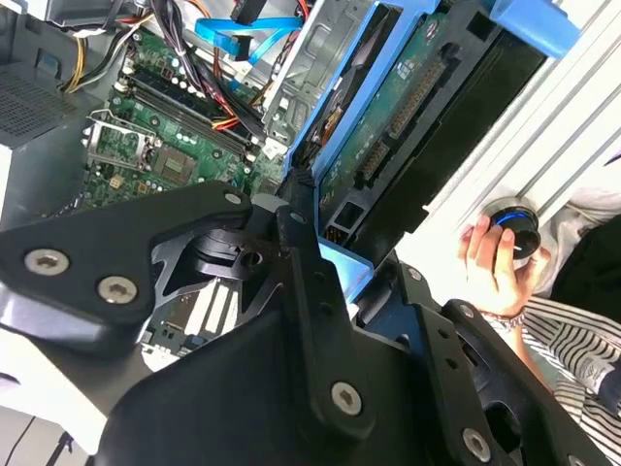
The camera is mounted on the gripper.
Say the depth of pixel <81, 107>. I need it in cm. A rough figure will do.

I'd say 39 cm.

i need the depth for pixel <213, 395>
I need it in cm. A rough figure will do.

Its depth is about 6 cm.

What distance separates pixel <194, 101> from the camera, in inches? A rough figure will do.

16 in.

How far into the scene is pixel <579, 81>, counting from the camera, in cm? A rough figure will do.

I'd estimate 41 cm.

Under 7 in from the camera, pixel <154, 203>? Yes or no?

Yes.

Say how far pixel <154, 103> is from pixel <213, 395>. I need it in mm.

roughly 407 mm

